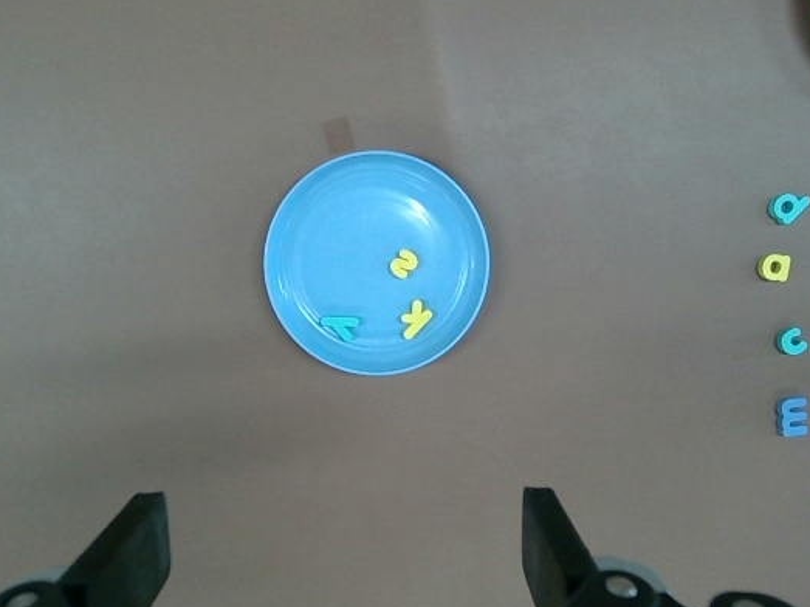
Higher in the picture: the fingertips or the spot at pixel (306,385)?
the spot at pixel (306,385)
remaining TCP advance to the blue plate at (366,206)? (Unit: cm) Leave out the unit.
38.3
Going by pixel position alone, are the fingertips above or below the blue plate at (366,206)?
below
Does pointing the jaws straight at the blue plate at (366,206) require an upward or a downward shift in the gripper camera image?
up
